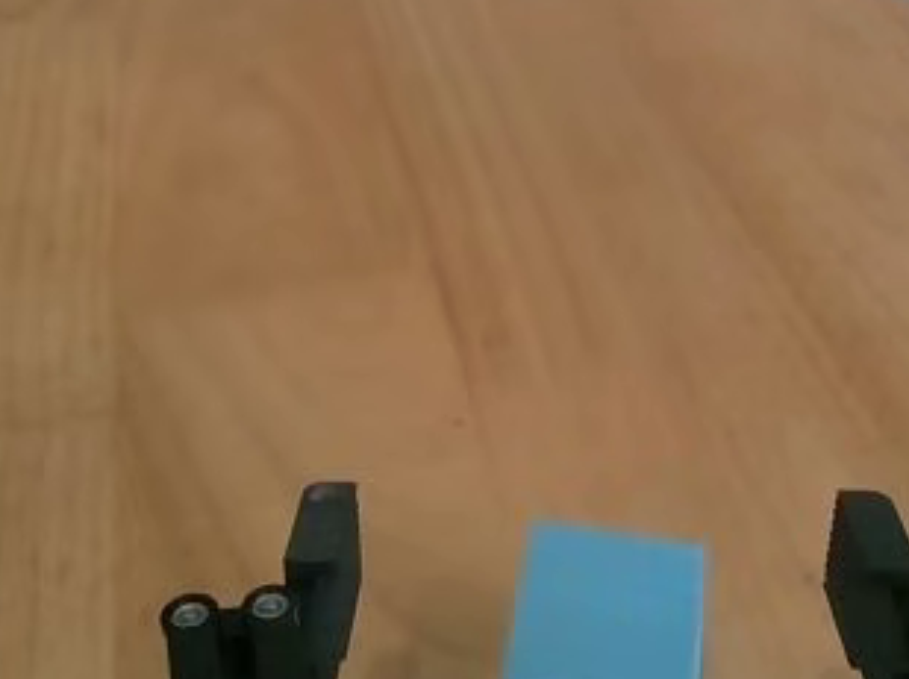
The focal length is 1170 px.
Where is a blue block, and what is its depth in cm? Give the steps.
Pixel: (604, 659)
Opposite edges: (512, 630), (700, 641)
Size in the image = √((700 − 512)² + (641 − 630)²) = 188 px
True size ≈ 3.0 cm
Distance from the camera = focal length × true size ÷ size in the image = 1170 × 3.0 ÷ 188 = 18.7 cm
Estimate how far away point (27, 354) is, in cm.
26.0
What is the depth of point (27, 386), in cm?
25.3
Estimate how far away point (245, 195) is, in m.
0.306
